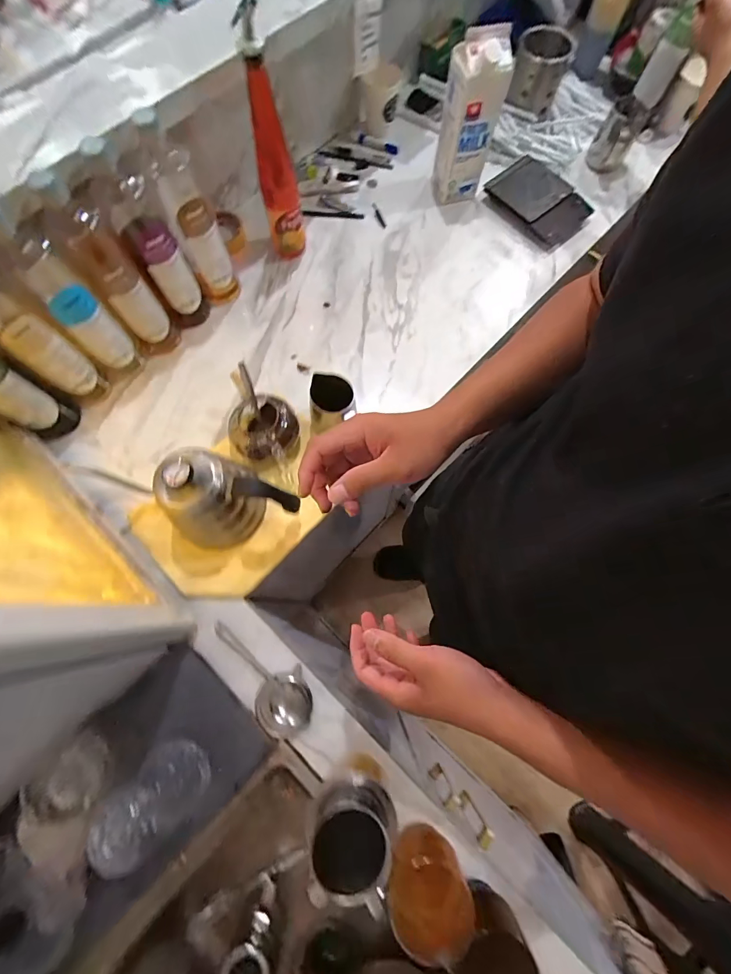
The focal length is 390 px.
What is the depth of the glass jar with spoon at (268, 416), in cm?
57.5
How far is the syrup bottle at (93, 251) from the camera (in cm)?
55.0
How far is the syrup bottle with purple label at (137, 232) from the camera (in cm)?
56.0
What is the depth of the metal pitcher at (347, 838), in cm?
38.4
